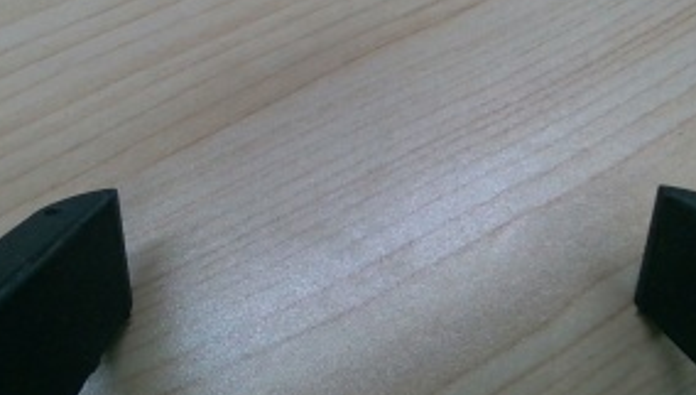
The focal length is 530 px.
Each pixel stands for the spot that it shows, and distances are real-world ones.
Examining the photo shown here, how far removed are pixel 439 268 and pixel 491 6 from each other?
0.229 feet

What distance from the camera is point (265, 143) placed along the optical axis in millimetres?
118

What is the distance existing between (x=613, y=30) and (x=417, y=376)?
0.098m

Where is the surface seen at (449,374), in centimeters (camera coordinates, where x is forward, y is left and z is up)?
(10.0, -1.9, -3.3)

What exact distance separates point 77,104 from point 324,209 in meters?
0.063

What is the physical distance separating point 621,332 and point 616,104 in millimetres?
53

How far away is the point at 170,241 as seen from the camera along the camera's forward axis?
10.8cm

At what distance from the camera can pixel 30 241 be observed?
6.8 cm

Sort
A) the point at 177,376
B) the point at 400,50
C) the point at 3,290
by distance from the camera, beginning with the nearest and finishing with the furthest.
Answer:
1. the point at 3,290
2. the point at 177,376
3. the point at 400,50

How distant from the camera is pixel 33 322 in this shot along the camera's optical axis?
0.063 metres

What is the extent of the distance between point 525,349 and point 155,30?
111 mm

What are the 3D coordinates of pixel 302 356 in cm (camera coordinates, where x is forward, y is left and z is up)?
(10.0, 0.9, -3.0)

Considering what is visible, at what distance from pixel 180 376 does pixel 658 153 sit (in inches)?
4.37

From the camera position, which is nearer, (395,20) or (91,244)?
(91,244)

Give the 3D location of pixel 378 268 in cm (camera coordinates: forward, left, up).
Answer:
(10.8, -0.6, -1.4)

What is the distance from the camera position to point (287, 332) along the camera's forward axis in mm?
102

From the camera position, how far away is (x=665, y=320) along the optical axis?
89 mm

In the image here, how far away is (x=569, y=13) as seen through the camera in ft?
0.445

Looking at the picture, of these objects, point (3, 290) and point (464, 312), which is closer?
point (3, 290)

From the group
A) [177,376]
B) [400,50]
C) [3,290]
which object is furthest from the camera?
[400,50]

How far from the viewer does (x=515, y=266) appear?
0.109 metres

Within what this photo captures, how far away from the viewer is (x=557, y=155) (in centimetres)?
11.9

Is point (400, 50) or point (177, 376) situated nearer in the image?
point (177, 376)
